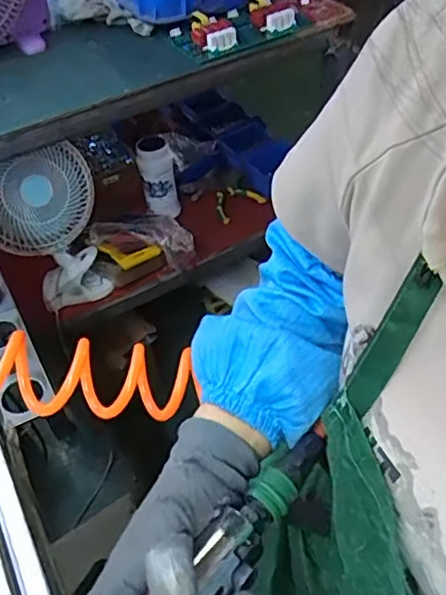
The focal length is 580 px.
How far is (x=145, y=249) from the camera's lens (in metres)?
1.094

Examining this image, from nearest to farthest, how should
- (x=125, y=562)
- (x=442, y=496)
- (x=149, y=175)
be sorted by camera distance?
1. (x=442, y=496)
2. (x=125, y=562)
3. (x=149, y=175)

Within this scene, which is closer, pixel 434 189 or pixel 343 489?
pixel 434 189

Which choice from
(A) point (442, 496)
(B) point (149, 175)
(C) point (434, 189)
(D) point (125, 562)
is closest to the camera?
(C) point (434, 189)

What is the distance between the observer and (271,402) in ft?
1.290

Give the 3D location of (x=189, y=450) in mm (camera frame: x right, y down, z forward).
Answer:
(-21, 96, 371)

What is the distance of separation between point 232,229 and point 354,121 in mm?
960

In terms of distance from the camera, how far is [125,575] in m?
0.333

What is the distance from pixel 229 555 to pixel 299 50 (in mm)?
872

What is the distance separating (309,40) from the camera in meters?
0.980

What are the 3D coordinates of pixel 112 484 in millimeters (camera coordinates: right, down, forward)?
(-230, 385, 1219)

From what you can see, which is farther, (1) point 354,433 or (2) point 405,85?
(1) point 354,433

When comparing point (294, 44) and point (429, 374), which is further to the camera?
point (294, 44)

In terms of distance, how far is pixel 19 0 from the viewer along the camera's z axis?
87.8 centimetres

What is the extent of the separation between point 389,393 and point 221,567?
14.9 cm

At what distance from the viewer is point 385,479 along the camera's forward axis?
0.268m

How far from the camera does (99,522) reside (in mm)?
1058

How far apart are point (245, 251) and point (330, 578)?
33.94 inches

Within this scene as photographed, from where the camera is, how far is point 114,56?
928 mm

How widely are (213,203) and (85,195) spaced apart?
13.83 inches

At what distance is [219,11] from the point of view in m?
0.977

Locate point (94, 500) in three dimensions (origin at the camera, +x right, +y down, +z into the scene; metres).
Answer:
(-0.261, 0.412, 1.197)

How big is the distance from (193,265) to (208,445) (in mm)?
813
